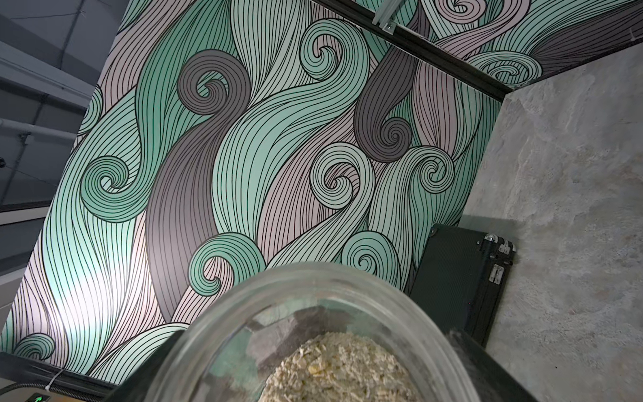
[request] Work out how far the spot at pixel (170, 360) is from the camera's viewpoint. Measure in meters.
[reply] That's 0.073 m.
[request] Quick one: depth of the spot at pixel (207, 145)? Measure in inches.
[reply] The camera is 26.0 in from the spot at pixel (207, 145).
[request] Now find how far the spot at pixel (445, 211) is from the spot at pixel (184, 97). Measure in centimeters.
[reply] Best guess: 73.3 cm.
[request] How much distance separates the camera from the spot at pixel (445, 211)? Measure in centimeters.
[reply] About 77.0 cm.
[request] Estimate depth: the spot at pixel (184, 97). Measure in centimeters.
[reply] Somewhere near 64.2 cm.
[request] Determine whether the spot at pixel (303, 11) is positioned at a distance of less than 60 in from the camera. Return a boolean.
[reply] True
